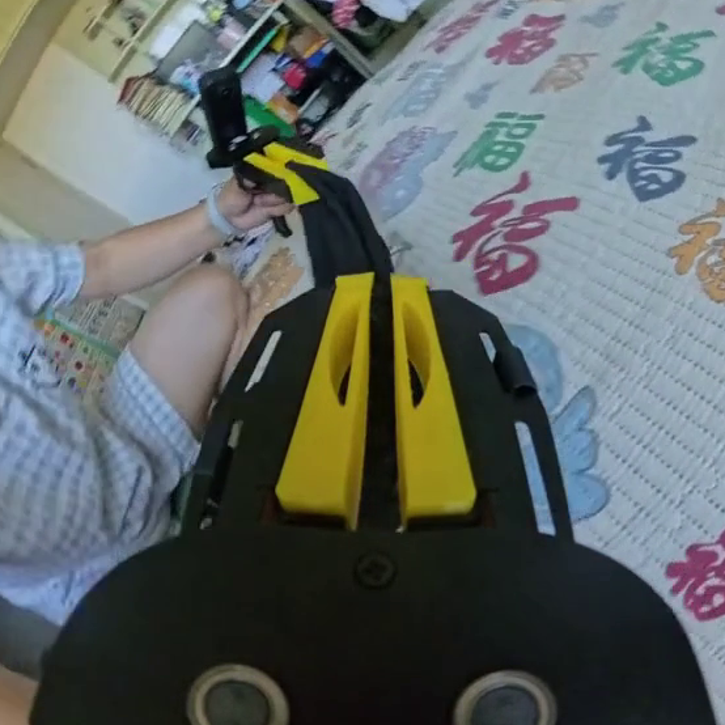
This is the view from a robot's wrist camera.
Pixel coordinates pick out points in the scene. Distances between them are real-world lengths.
The estimated distance from point [106, 49] to point [410, 185] is 111.3 inches.
Relative to the camera, point [410, 185] sits at a depth of 16.7 inches.
Point [106, 49] appears at a camera distance of 60.4 inches.
From the lens, point [334, 96] is about 79.8 inches away.
